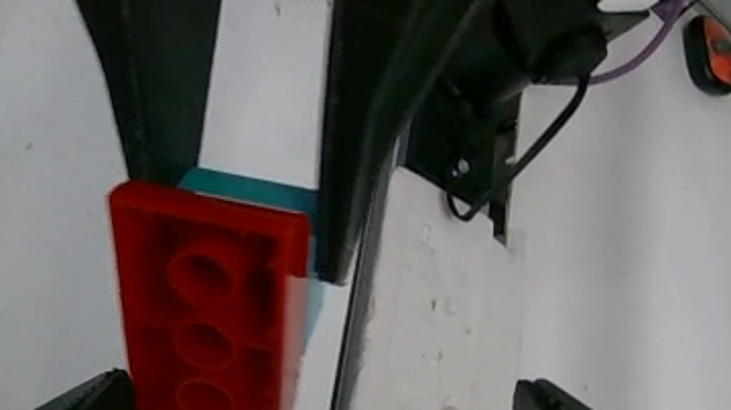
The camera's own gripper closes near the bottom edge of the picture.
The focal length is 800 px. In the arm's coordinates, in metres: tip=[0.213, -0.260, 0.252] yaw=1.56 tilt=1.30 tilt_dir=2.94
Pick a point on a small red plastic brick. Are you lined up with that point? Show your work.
Small red plastic brick: pixel (208, 266)
Going straight down, the gripper lands at: (296, 400)
Offset right in the picture ≈ -0.027 m
Offset up in the picture ≈ 0.016 m
Picture right, in the arm's axes = (cos(yaw), sin(yaw)) = (cos(1.56), sin(1.56)) = (0.011, 1.000)
Picture up, in the arm's axes = (-sin(yaw), cos(yaw)) = (-1.000, 0.011)
Move = offset right · picture right + offset up · picture up = -0.027 · (0.011, 1.000) + 0.016 · (-1.000, 0.011) = (-0.016, -0.027) m
Target = tip + move = (0.213, -0.260) + (-0.016, -0.027) = (0.197, -0.287) m
Length of the move = √((-0.016)² + (-0.027)²) = 0.031 m
Lined up (within 0.02 m)? 0.031 ≥ 0.02, so no
